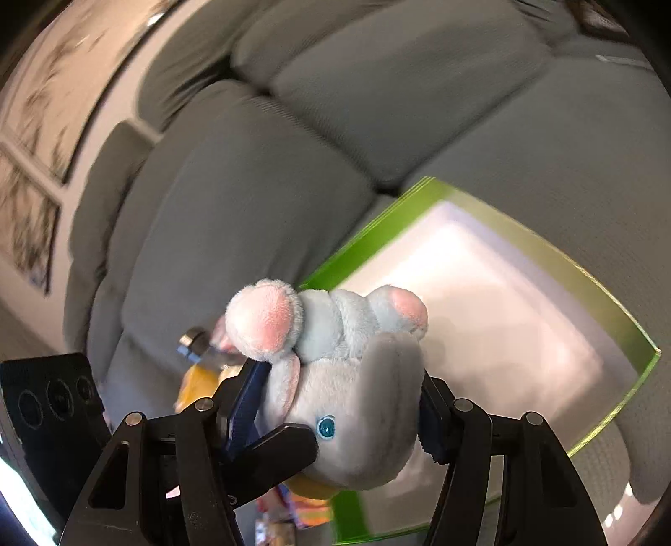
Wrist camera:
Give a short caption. Gripper holding a plush toy near a sofa
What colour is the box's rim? Green
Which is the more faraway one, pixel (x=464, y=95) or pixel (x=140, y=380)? pixel (x=140, y=380)
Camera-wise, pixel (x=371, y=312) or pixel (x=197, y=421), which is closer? pixel (x=197, y=421)
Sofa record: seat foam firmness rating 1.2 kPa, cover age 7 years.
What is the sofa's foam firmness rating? The sofa's foam firmness rating is 1.2 kPa.
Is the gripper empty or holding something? Holding something
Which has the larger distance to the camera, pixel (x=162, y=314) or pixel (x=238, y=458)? pixel (x=162, y=314)
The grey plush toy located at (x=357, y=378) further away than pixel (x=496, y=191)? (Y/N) N
